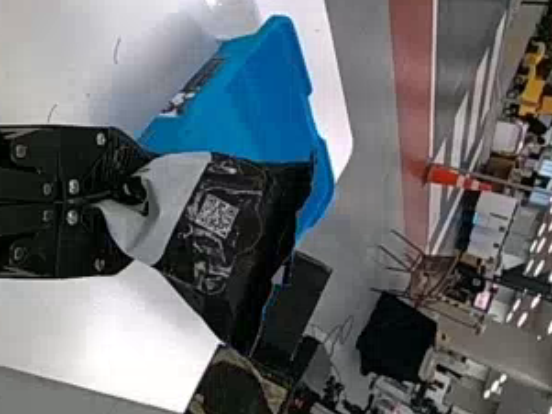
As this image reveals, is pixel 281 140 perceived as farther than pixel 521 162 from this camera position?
No

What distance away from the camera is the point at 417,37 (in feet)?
10.602

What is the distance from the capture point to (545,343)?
6702 mm

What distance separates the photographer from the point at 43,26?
0.290m

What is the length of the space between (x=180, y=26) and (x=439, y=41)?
3960 millimetres

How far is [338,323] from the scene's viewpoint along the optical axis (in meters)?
3.884

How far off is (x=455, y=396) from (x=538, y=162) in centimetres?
509.7

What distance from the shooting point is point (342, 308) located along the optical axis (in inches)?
150.15

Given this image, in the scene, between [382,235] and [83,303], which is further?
[382,235]

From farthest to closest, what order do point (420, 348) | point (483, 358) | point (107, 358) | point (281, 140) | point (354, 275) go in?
point (483, 358)
point (420, 348)
point (354, 275)
point (281, 140)
point (107, 358)

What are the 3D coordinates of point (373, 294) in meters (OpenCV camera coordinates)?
(1.130, 1.017, 4.644)

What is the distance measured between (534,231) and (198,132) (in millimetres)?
9833

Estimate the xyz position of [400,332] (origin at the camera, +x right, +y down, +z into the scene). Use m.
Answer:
(1.451, 1.468, 4.641)

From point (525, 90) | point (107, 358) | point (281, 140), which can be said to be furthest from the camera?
point (525, 90)

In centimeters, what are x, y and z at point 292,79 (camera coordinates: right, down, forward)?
(1.9, -15.1, 46.7)

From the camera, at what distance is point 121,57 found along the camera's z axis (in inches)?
13.72

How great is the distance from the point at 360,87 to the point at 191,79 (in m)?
2.432

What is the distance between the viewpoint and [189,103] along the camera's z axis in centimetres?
35.5

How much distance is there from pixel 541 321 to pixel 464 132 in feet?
13.213

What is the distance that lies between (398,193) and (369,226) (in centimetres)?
70.3

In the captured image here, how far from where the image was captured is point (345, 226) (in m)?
3.265

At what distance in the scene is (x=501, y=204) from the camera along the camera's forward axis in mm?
8208

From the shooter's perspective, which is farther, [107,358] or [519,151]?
[519,151]
